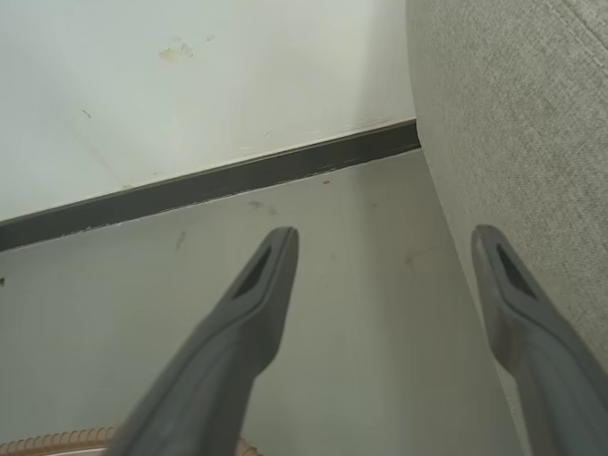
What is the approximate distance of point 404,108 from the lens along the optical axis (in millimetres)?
520

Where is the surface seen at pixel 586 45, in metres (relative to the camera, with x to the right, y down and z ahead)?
(0.092, -0.061, 0.127)

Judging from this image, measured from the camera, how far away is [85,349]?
57.0 cm

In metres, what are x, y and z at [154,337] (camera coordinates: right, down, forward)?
(-0.166, 0.124, 0.544)

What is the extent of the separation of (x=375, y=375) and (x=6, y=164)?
1.688 ft

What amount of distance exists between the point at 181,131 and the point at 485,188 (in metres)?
0.442

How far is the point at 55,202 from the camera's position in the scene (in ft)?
2.171

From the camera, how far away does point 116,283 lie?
0.616 meters

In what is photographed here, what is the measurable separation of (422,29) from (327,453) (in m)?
0.362

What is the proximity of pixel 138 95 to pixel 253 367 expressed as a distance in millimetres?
502

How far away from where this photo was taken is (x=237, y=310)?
0.088 metres

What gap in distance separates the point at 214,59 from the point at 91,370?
372 mm

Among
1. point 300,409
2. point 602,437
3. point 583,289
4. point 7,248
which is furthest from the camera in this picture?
point 7,248

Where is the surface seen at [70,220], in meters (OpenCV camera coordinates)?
(-0.316, -0.012, 0.681)

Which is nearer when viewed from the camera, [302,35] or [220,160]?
[302,35]

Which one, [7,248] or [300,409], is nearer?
[300,409]

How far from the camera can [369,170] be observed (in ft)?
1.893

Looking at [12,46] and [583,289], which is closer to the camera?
[583,289]

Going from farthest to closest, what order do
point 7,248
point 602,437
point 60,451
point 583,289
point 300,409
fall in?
point 7,248 > point 300,409 > point 60,451 > point 583,289 > point 602,437

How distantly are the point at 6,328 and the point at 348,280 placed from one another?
0.449 m

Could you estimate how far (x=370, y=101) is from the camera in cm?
51.7

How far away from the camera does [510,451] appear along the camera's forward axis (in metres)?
0.341

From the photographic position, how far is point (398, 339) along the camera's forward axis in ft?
1.429
